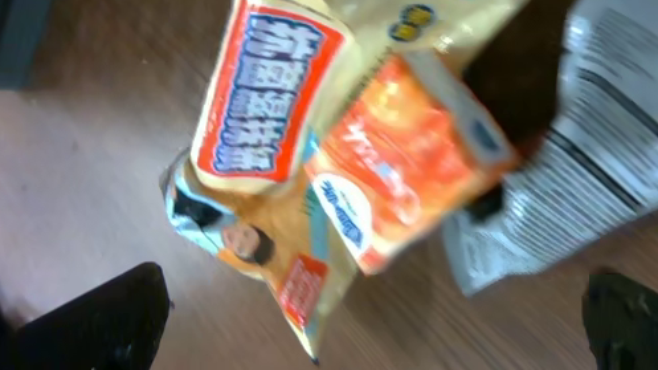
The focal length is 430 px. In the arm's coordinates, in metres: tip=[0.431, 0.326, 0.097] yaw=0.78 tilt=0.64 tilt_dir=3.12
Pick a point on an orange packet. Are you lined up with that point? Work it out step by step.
Orange packet: pixel (413, 155)
Where the gripper would land if lowered vertically: (463, 228)
Gap right in the picture ~ -0.009 m
Gap up in the picture ~ 0.028 m
Picture right, in the arm's axes = (cos(yaw), sin(yaw)) = (cos(0.78), sin(0.78)) = (0.711, 0.703)
Picture up, in the arm's axes = (-sin(yaw), cos(yaw)) = (-0.703, 0.711)
Move = gap right * picture right + gap up * picture up = -0.009 * (0.711, 0.703) + 0.028 * (-0.703, 0.711) = (-0.026, 0.014) m
Goal = tip + move = (0.431, 0.326) + (-0.026, 0.014) = (0.405, 0.340) m
Distance to move = sqrt((-0.026)**2 + 0.014**2) = 0.030 m
Lined up (within 0.02 m)? 0.030 >= 0.02, so no
